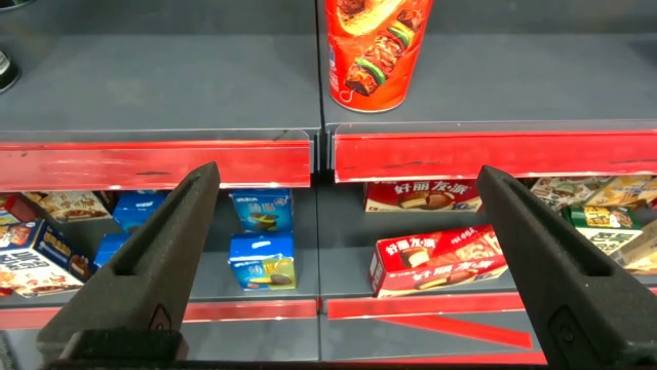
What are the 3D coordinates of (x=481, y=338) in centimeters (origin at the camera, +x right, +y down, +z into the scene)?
(39.3, 38.8, 84.7)

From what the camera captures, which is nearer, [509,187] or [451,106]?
[509,187]

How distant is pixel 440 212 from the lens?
668 mm

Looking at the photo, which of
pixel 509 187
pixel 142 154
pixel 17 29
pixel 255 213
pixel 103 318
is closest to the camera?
pixel 103 318

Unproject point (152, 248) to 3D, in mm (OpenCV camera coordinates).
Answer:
(-43, 15, 82)

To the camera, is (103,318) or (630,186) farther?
(630,186)

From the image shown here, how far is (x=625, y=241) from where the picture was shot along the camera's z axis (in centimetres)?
51.9

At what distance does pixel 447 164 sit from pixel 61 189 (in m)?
0.314

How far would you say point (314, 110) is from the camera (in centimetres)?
27.3

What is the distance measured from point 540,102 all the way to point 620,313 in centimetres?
26.0

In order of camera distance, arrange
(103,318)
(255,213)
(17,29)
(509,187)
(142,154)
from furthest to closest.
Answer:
1. (255,213)
2. (17,29)
3. (142,154)
4. (509,187)
5. (103,318)

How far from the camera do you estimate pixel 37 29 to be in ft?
1.134

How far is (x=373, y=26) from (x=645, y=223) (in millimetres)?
664

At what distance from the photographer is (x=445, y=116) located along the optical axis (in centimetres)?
26.6

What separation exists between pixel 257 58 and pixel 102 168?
0.532ft

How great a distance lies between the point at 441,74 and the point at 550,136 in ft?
0.333

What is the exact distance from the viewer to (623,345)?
62mm

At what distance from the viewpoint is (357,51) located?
0.759 feet

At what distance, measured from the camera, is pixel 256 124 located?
10.36 inches

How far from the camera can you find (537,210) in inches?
3.83

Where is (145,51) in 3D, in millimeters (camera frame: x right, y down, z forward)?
(-175, -129, 322)

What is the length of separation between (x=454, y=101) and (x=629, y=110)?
142 millimetres
